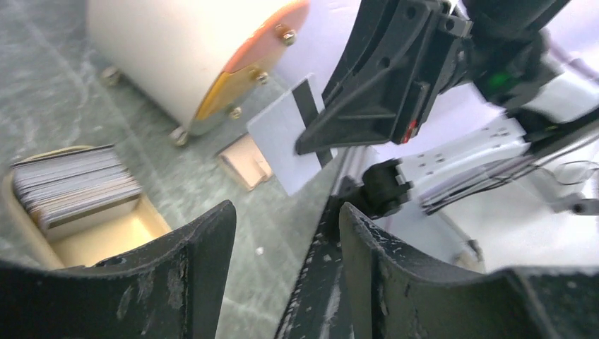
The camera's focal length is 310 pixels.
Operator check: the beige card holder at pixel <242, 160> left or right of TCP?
Left.

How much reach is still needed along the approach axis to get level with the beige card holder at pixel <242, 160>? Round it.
Roughly 10 in.

